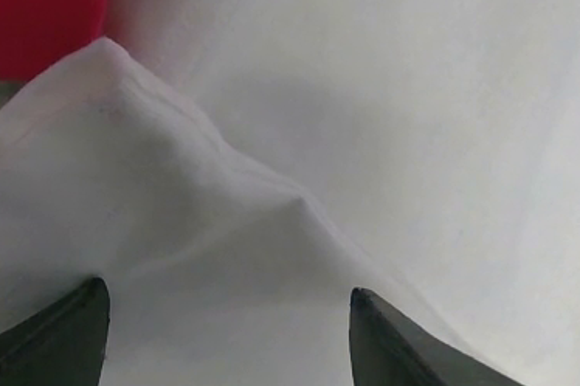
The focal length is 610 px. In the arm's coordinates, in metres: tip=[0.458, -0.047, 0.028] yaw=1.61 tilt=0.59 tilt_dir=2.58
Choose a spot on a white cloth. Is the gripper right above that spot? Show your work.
White cloth: at (408, 82)
Where the gripper would land: (210, 275)
Error right in the image ≈ 0.053 m
Error up in the image ≈ 0.048 m
Image right, in the arm's axes = (cos(yaw), sin(yaw)) = (cos(1.61), sin(1.61)) = (-0.039, 0.999)
Image up, in the arm's axes = (-sin(yaw), cos(yaw)) = (-0.999, -0.039)
Move = error right × image right + error up × image up = 0.053 × (-0.039, 0.999) + 0.048 × (-0.999, -0.039) = (-0.050, 0.051) m
New position = tip + move = (0.458, -0.047) + (-0.050, 0.051) = (0.408, 0.004) m
Length of the move = √((-0.050)² + 0.051²) = 0.071 m
Lined up (within 0.02 m)? 0.071 ≥ 0.02, so no
